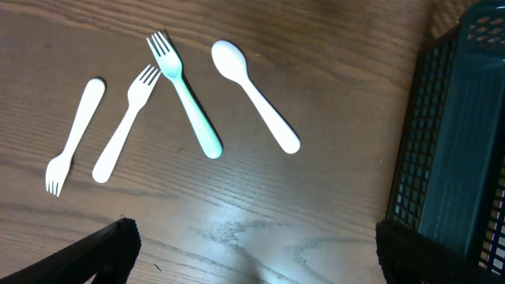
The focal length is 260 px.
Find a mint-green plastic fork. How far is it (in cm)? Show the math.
Pixel: (169, 61)
Opposite edges: (155, 33), (217, 157)
Size in pixels = √((217 - 155)² + (157 - 33)²) = 139 px
Real size ≈ 16.6 cm
Distance from the camera = focal length × real size / size in pixels = 260 × 16.6 / 139 = 31.1 cm
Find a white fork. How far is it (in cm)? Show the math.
Pixel: (143, 85)
Opposite edges: (96, 180), (152, 66)
Size in pixels = √((152 - 96)² + (180 - 66)²) = 127 px
Real size ≈ 16.0 cm
Distance from the camera = focal length × real size / size in pixels = 260 × 16.0 / 127 = 32.8 cm
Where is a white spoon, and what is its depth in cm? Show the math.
Pixel: (229, 57)
Opposite edges: (217, 42), (291, 153)
Size in pixels = √((291 - 217)² + (153 - 42)²) = 133 px
Real size ≈ 15.8 cm
Distance from the camera = focal length × real size / size in pixels = 260 × 15.8 / 133 = 30.9 cm
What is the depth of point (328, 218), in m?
0.315
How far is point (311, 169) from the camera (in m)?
0.311
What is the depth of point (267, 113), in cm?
30.7
